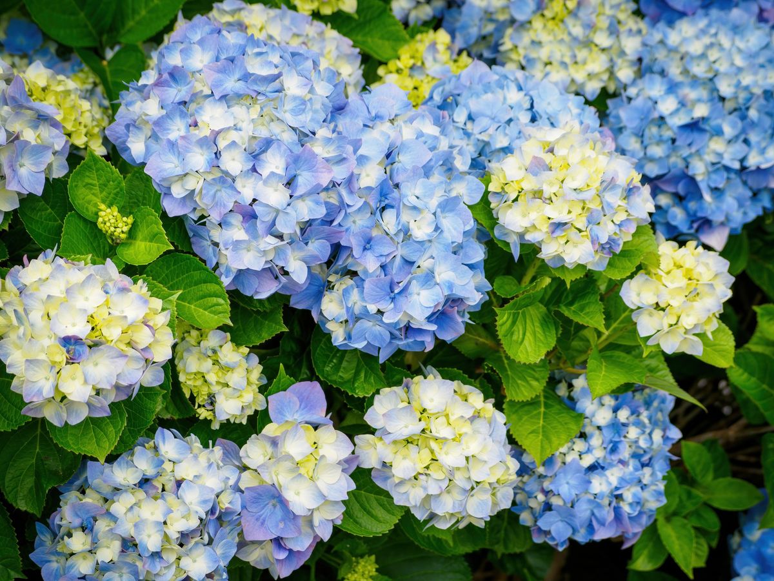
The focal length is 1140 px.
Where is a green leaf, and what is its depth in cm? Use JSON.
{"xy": [193, 289], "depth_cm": 76.9}
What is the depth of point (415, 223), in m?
0.776
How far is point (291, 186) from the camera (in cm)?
75.8
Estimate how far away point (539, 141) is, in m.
0.818
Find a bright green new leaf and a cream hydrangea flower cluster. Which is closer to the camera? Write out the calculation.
Bright green new leaf: pixel (542, 423), depth ≈ 86.2 cm
Cream hydrangea flower cluster: pixel (440, 452), depth ≈ 77.4 cm
Comparison: 77.4 < 86.2
Closer: cream hydrangea flower cluster
